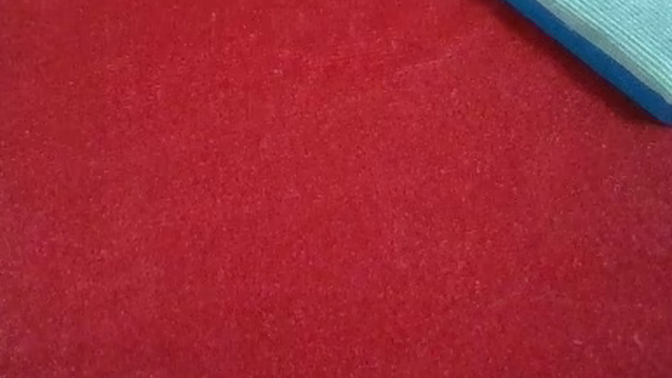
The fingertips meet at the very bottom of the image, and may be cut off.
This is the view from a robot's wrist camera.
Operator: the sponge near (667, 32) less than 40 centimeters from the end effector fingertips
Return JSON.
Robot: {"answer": true}
